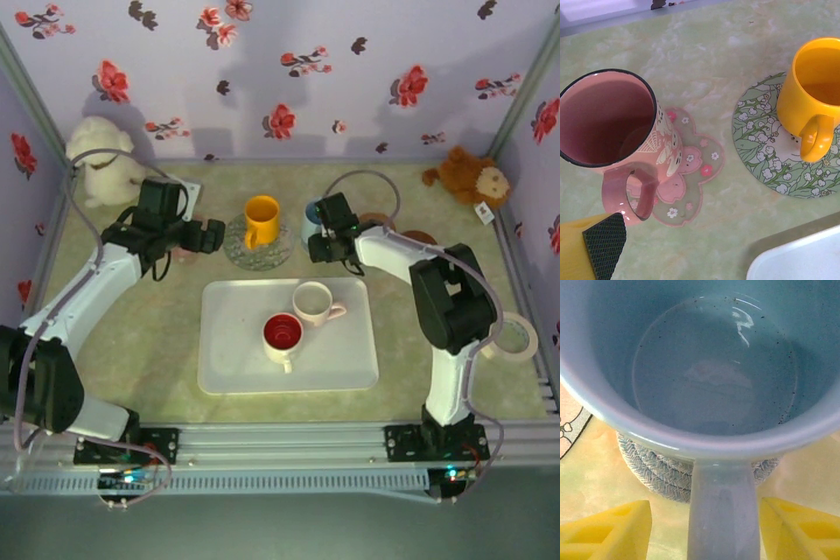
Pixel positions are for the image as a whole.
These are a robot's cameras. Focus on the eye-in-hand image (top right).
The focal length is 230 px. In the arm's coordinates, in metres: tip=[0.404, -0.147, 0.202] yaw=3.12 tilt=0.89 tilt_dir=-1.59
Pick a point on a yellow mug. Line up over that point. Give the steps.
Yellow mug: pixel (830, 87)
Going straight down, the gripper lands at: (734, 224)
Error right in the picture ≈ 0.121 m
Error up in the picture ≈ 0.163 m
Picture right, in the arm's axes = (cos(yaw), sin(yaw)) = (cos(3.12), sin(3.12)) = (-1.000, 0.022)
Picture up, in the arm's axes = (-sin(yaw), cos(yaw)) = (-0.022, -1.000)
Move = error right × picture right + error up × picture up = 0.121 × (-1.000, 0.022) + 0.163 × (-0.022, -1.000) = (-0.125, -0.160) m
Target = tip + move = (0.404, -0.147) + (-0.125, -0.160) = (0.279, -0.307) m
Distance to move = √((-0.125)² + (-0.160)²) = 0.203 m
Lined up before moving (within 0.02 m)? 0.203 ≥ 0.02, so no
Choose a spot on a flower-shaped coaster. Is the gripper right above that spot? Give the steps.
Flower-shaped coaster: pixel (690, 169)
Going straight down, the gripper lands at: (734, 224)
Error right in the picture ≈ -0.054 m
Error up in the picture ≈ 0.065 m
Picture right, in the arm's axes = (cos(yaw), sin(yaw)) = (cos(3.12), sin(3.12)) = (-1.000, 0.022)
Picture up, in the arm's axes = (-sin(yaw), cos(yaw)) = (-0.022, -1.000)
Move = error right × picture right + error up × picture up = -0.054 × (-1.000, 0.022) + 0.065 × (-0.022, -1.000) = (0.053, -0.066) m
Target = tip + move = (0.404, -0.147) + (0.053, -0.066) = (0.457, -0.213) m
Distance to move = √(0.053² + (-0.066)²) = 0.085 m
Lined up (within 0.02 m)? 0.085 ≥ 0.02, so no
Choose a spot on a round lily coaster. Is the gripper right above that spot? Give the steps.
Round lily coaster: pixel (777, 164)
Going straight down, the gripper lands at: (734, 224)
Error right in the picture ≈ 0.054 m
Error up in the picture ≈ 0.072 m
Picture right, in the arm's axes = (cos(yaw), sin(yaw)) = (cos(3.12), sin(3.12)) = (-1.000, 0.022)
Picture up, in the arm's axes = (-sin(yaw), cos(yaw)) = (-0.022, -1.000)
Move = error right × picture right + error up × picture up = 0.054 × (-1.000, 0.022) + 0.072 × (-0.022, -1.000) = (-0.056, -0.071) m
Target = tip + move = (0.404, -0.147) + (-0.056, -0.071) = (0.348, -0.218) m
Distance to move = √((-0.056)² + (-0.071)²) = 0.090 m
Lined up (within 0.02 m)? 0.090 ≥ 0.02, so no
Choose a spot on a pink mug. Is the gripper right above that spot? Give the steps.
Pink mug: pixel (603, 122)
Going straight down, the gripper lands at: (734, 224)
Error right in the picture ≈ -0.136 m
Error up in the picture ≈ 0.095 m
Picture right, in the arm's axes = (cos(yaw), sin(yaw)) = (cos(3.12), sin(3.12)) = (-1.000, 0.022)
Picture up, in the arm's axes = (-sin(yaw), cos(yaw)) = (-0.022, -1.000)
Move = error right × picture right + error up × picture up = -0.136 × (-1.000, 0.022) + 0.095 × (-0.022, -1.000) = (0.134, -0.098) m
Target = tip + move = (0.404, -0.147) + (0.134, -0.098) = (0.538, -0.245) m
Distance to move = √(0.134² + (-0.098)²) = 0.166 m
Lined up (within 0.02 m)? 0.166 ≥ 0.02, so no
